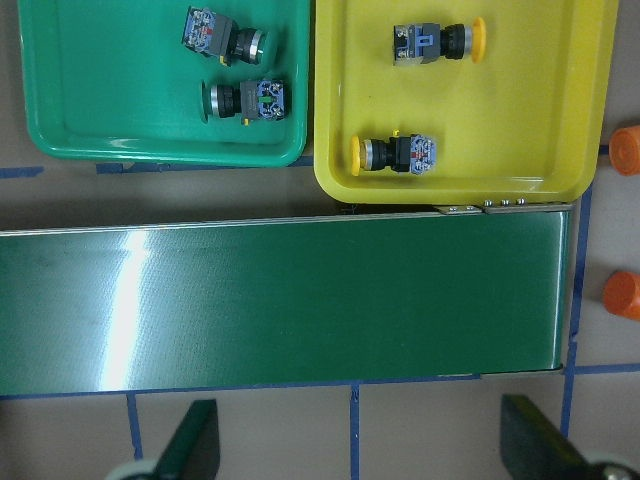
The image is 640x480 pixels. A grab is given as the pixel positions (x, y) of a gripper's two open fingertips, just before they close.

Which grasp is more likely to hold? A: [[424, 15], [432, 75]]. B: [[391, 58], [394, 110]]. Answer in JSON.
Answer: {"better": "A", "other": "finger_hits_object"}

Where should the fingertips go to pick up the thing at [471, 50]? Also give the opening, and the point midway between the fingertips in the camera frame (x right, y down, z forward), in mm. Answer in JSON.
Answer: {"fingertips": [[432, 17], [434, 74]], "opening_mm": 51, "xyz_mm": [100, -177, 429]}

